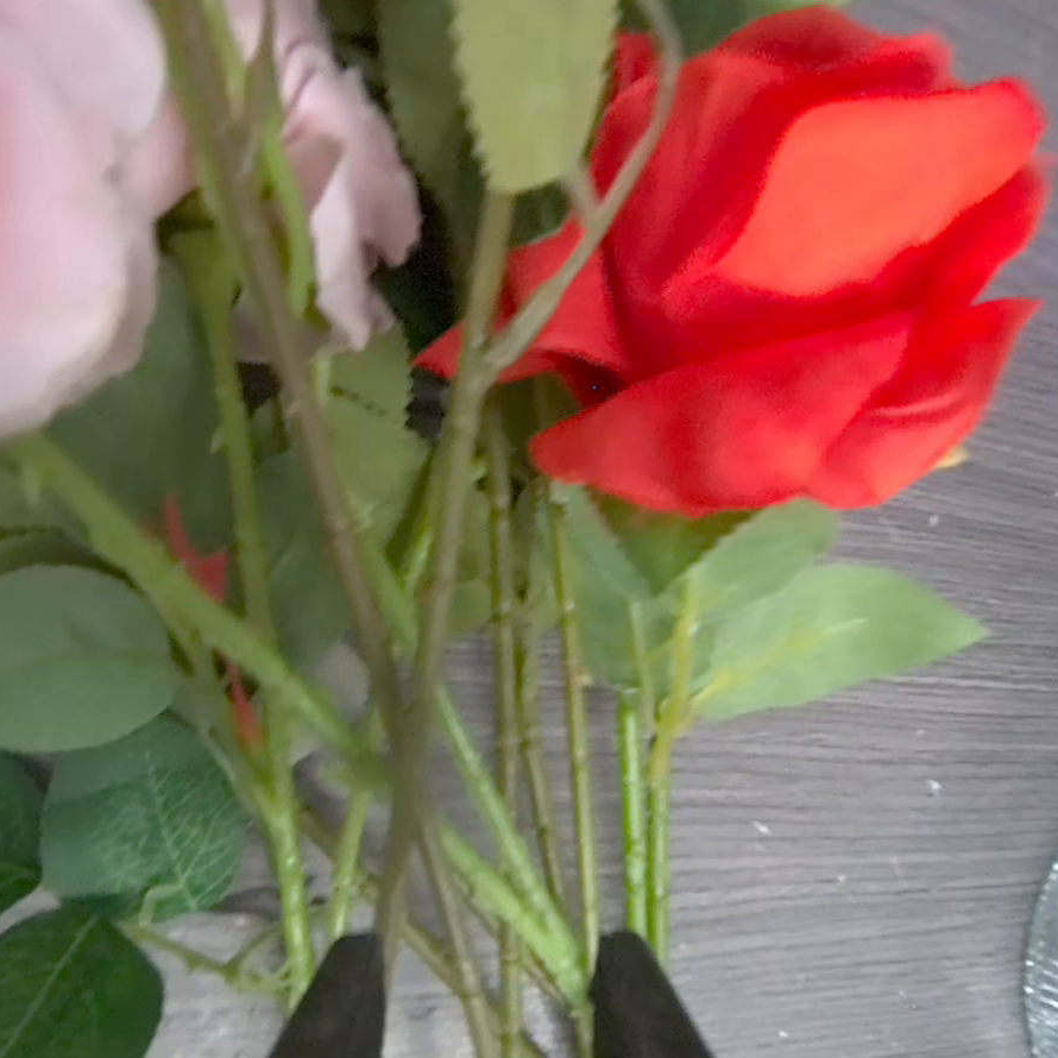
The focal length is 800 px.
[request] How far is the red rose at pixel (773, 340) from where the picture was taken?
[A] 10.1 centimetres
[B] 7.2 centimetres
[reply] [A]
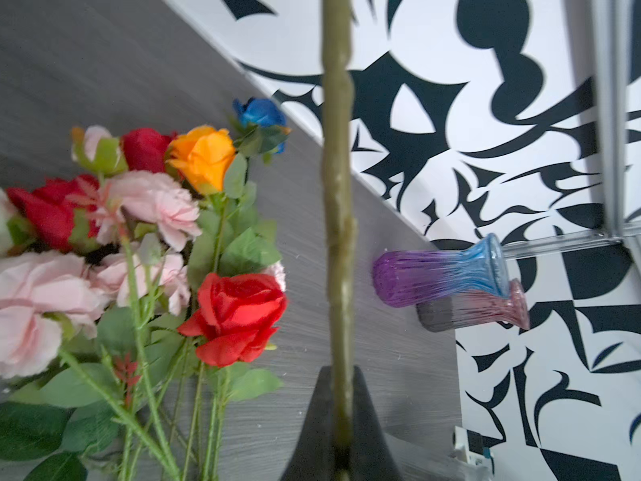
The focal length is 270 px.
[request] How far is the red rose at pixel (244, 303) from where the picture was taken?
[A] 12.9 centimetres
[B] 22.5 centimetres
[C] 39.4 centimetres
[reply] [B]
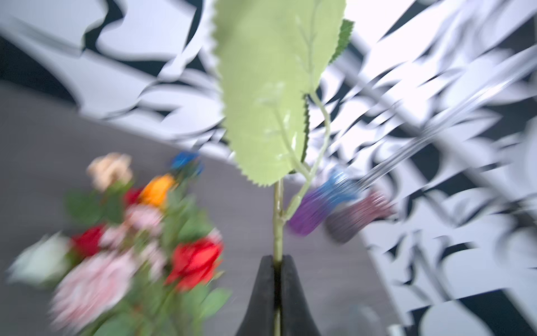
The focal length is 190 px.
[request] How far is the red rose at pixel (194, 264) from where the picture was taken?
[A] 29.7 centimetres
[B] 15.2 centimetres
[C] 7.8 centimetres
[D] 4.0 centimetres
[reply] [A]
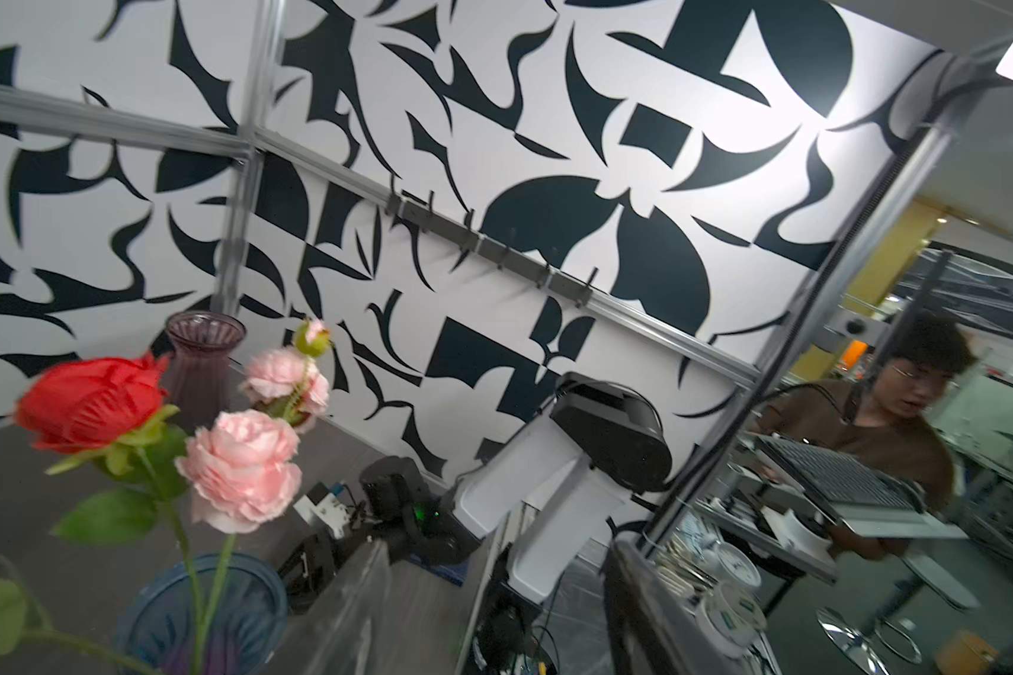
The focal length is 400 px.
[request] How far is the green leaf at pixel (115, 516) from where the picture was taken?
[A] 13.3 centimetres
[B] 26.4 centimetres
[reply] [B]
